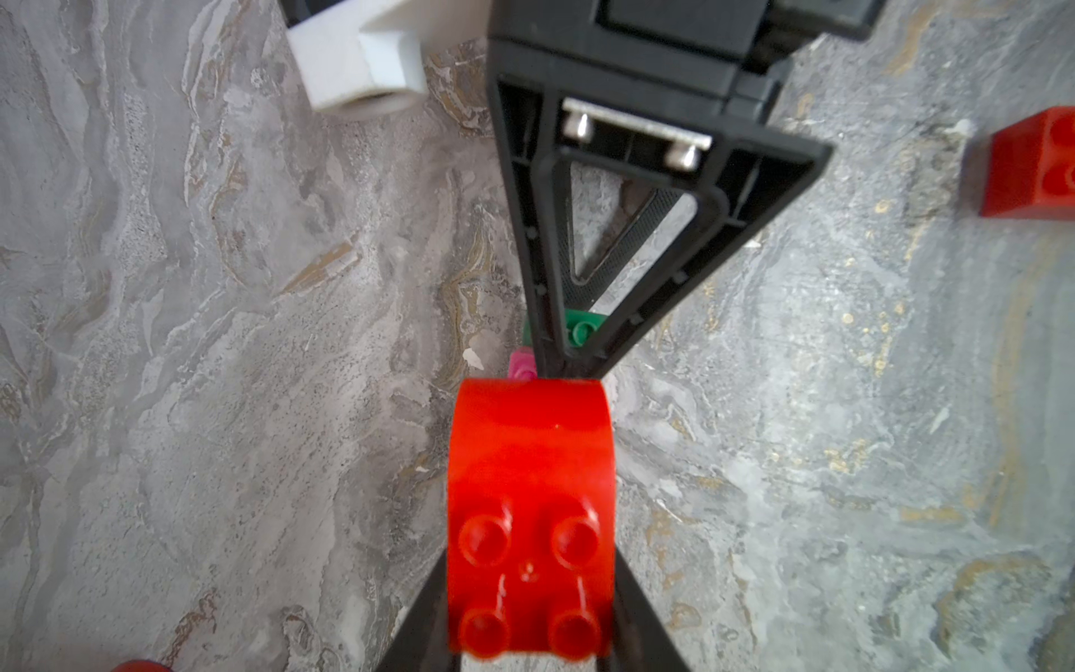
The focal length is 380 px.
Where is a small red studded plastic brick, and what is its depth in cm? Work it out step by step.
Position in the image: (532, 453)
Endpoints: (448, 518), (614, 520)
Apparent span = sqrt((614 - 448)^2 + (520 - 518)^2) = 166 px
Actual span ≈ 3.1 cm
Depth = focal length * actual span / apparent span = 380 * 3.1 / 166 = 7.1 cm
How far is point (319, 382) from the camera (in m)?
0.204
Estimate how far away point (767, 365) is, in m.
0.169
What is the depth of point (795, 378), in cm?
16.7
